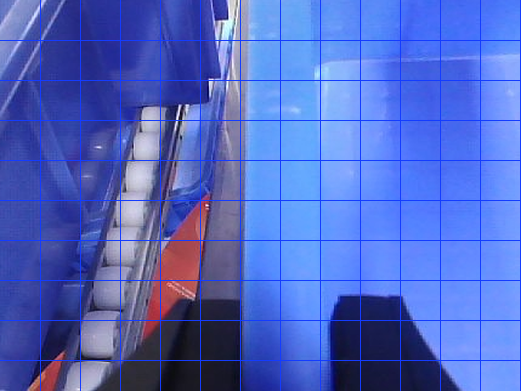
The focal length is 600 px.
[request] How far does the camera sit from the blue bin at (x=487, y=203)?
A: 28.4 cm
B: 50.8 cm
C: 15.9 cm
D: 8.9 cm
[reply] A
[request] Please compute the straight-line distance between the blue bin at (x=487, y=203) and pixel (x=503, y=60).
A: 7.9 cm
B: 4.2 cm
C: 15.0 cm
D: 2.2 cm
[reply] A
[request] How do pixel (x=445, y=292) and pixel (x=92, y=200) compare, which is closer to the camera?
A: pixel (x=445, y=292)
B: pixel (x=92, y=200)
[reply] A
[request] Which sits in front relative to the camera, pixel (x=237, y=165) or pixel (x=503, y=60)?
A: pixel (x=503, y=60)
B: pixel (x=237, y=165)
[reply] A
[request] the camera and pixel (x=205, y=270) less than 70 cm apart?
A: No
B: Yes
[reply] B
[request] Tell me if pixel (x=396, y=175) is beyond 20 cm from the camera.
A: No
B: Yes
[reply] B
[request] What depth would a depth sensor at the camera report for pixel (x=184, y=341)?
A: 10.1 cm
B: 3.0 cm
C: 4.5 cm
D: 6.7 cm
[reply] A
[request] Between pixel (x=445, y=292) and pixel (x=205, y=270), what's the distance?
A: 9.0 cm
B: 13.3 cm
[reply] B
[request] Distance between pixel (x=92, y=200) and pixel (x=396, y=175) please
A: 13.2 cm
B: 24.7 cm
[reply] B
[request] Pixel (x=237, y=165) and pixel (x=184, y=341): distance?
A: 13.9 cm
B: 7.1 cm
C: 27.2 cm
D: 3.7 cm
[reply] C
